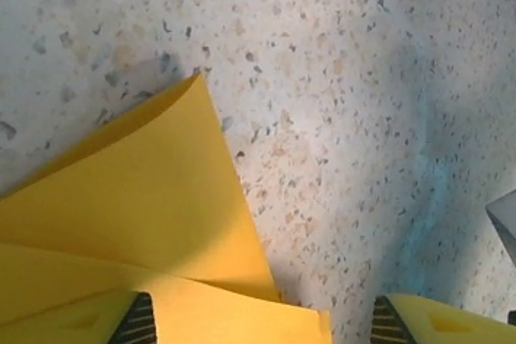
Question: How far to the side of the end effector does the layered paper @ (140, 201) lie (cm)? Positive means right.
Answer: -2.1

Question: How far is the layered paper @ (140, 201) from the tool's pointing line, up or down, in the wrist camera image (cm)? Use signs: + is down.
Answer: -1.4

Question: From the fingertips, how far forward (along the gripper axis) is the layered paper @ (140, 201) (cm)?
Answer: 1.3

